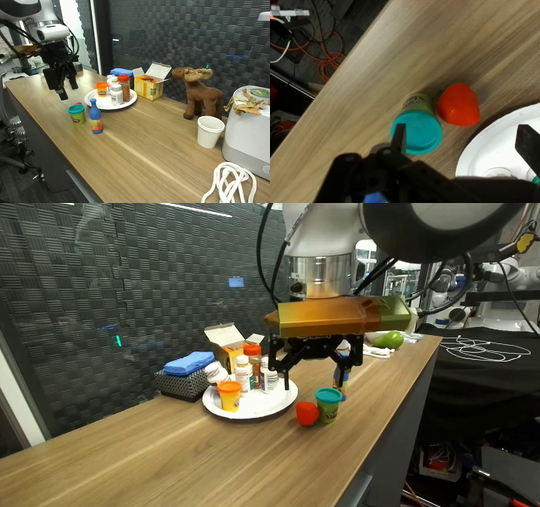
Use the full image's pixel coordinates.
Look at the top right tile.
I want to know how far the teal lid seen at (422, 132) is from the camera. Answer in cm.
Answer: 20 cm.
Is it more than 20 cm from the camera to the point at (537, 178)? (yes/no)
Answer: Yes.
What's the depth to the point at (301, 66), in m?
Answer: 1.42 m.
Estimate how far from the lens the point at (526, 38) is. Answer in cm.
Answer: 20 cm.
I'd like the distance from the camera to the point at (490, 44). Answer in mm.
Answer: 205 mm.
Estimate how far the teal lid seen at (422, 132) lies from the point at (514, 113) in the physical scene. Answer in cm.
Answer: 10 cm.
